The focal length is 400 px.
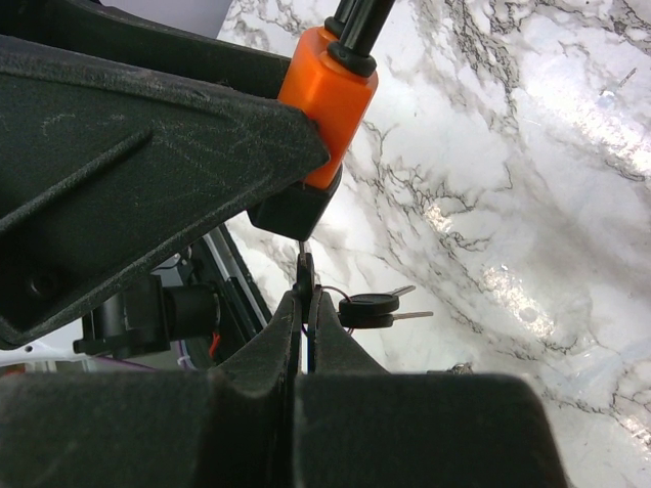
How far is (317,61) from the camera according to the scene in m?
0.077

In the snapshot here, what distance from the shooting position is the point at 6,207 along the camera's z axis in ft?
0.283

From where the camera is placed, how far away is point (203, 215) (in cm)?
9.0

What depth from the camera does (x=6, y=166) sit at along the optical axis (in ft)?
0.270

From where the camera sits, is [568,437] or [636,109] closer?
[636,109]

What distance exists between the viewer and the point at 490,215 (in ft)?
0.855

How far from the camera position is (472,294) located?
0.269 meters

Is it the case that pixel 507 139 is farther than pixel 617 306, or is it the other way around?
pixel 507 139

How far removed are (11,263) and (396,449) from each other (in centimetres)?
9.7

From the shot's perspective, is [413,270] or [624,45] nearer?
[624,45]

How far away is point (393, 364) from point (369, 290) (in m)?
0.062

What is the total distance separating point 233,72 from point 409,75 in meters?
0.218

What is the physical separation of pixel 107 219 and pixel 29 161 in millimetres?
19

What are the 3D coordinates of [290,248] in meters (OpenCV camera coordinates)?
(-0.035, 0.004, 0.399)

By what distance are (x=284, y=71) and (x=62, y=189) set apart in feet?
0.227

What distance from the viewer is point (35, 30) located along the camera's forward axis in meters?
0.118

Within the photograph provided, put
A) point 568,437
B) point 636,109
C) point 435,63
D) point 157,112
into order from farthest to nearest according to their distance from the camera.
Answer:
point 435,63 → point 568,437 → point 636,109 → point 157,112

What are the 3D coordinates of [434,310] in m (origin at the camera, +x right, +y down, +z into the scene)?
(0.078, 0.048, 0.288)

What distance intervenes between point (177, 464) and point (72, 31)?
0.134 meters

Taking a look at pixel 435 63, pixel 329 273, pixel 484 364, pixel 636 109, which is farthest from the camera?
pixel 329 273

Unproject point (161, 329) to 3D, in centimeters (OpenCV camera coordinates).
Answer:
(-16.4, 8.6, 40.0)

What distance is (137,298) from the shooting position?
38.8 cm

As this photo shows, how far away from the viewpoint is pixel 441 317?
28.4 cm
